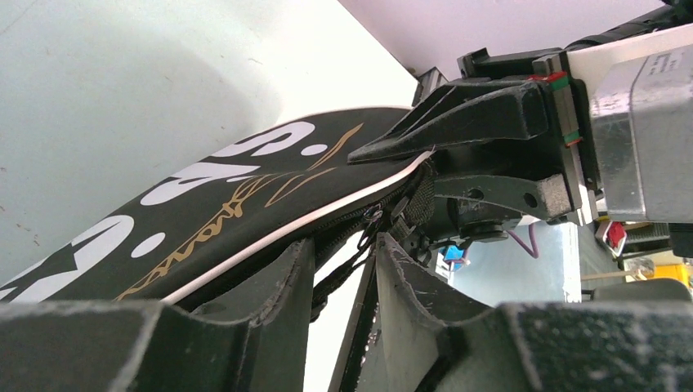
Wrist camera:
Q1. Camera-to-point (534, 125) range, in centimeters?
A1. 14.2 centimeters

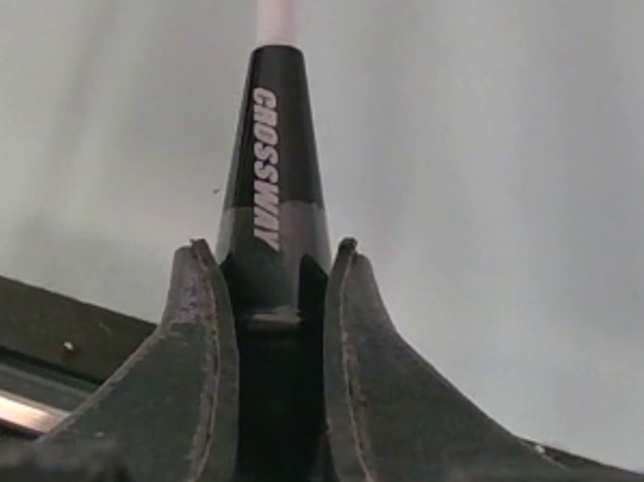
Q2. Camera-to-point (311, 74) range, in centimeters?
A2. 25.5 centimeters

